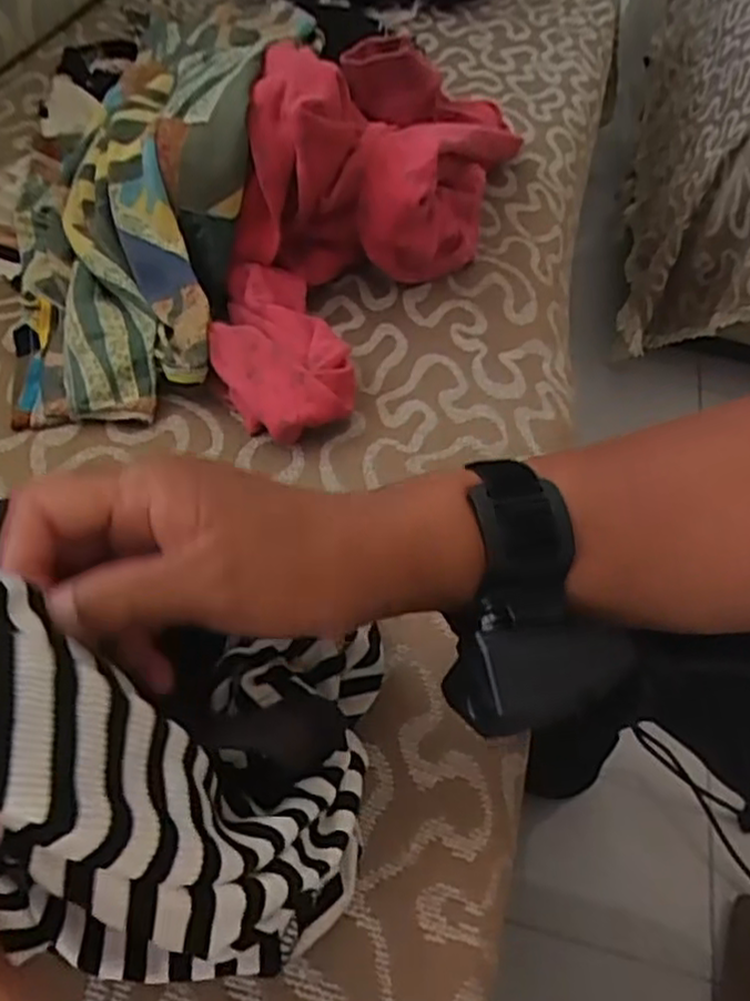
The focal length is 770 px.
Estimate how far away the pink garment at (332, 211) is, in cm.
52.5
